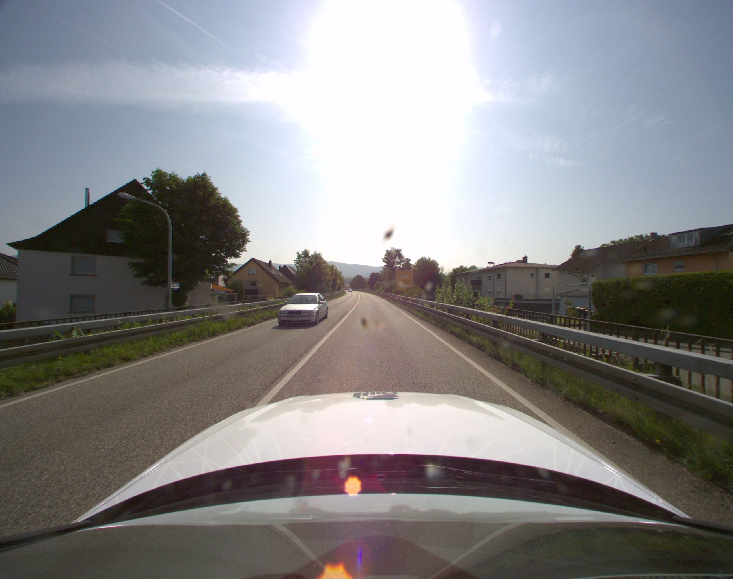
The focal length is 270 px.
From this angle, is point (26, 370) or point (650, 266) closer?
point (26, 370)

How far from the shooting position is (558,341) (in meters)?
5.13

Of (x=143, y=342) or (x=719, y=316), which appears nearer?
(x=143, y=342)

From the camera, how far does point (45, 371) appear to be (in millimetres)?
4737

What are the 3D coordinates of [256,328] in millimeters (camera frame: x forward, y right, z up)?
(11516, -4834, -1666)

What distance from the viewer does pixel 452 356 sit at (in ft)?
20.7

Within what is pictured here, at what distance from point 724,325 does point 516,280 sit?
1612 inches

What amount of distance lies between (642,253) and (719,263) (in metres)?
6.96

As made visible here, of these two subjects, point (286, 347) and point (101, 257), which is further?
point (101, 257)

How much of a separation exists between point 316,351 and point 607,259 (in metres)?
41.9

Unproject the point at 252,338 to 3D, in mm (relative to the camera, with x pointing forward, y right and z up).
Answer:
(9036, -3908, -1635)

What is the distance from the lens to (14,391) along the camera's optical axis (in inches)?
165

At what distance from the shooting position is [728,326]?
39.7ft

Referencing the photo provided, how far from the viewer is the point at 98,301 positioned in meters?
22.2

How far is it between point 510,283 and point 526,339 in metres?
52.0

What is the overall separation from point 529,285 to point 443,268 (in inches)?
899

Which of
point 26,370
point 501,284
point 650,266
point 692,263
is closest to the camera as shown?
point 26,370

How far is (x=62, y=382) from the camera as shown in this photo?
479 centimetres

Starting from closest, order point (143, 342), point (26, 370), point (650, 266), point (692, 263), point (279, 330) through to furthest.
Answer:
point (26, 370) < point (143, 342) < point (279, 330) < point (692, 263) < point (650, 266)

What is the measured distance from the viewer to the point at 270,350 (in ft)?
22.8

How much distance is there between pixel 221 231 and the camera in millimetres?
22312

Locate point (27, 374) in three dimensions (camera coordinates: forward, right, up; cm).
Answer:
(450, -565, -141)

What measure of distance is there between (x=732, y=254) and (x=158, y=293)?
50122 millimetres
